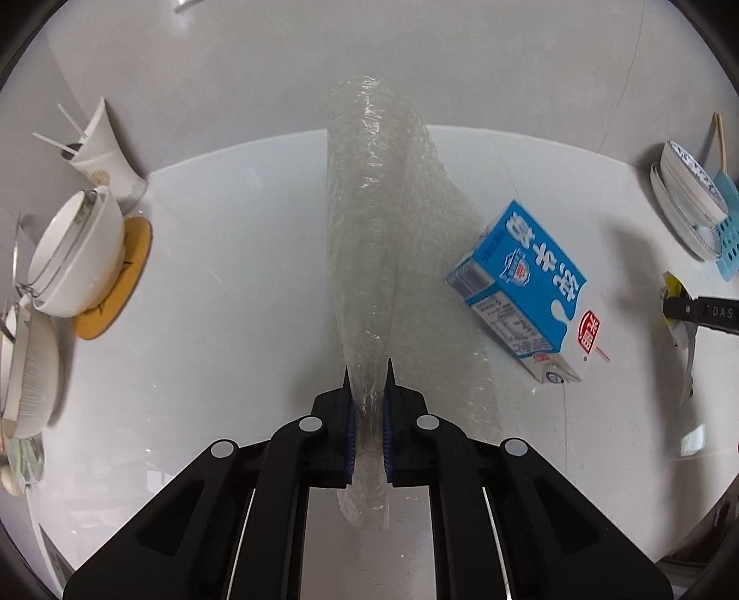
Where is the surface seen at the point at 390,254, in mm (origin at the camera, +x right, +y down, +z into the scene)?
(12, -26, 145)

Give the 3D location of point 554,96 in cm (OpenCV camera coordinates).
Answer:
(24.5, -27.0, 23.3)

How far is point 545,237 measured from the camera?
15.2 cm

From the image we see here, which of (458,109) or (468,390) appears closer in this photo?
(468,390)

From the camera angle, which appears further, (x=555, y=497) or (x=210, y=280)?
(x=210, y=280)

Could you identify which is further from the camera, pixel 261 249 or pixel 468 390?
pixel 261 249

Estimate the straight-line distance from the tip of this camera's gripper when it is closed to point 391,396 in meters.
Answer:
0.04

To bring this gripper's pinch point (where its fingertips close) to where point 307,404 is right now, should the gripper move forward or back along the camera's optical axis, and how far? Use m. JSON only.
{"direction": "forward", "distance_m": 0.049}

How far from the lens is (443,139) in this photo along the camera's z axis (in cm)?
30.1

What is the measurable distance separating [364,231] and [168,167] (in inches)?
17.06

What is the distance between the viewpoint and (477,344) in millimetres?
187

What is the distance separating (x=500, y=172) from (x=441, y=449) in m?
0.30

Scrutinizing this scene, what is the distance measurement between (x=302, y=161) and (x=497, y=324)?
10.80 inches

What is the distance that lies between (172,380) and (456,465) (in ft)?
0.75

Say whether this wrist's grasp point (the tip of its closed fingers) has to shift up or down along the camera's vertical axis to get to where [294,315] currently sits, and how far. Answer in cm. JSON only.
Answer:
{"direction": "up", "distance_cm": 2.7}

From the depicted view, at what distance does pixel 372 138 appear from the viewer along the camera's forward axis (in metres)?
0.16

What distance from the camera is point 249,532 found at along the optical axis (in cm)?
3.9

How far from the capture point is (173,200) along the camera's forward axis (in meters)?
0.30

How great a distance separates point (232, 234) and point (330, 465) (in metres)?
0.26

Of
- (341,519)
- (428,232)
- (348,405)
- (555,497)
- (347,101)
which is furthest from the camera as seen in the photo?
(428,232)

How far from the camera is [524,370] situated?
6.89 inches

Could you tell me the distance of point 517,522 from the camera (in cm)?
4.3

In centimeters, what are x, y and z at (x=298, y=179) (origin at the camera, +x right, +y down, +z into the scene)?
(-7.4, -13.6, 28.4)

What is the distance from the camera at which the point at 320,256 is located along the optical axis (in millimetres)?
233

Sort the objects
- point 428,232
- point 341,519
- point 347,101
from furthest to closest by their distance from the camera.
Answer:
point 428,232, point 347,101, point 341,519

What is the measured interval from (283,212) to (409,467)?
255 mm

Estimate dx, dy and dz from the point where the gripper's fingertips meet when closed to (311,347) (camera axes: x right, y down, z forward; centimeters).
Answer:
(-3.9, -0.4, 6.7)
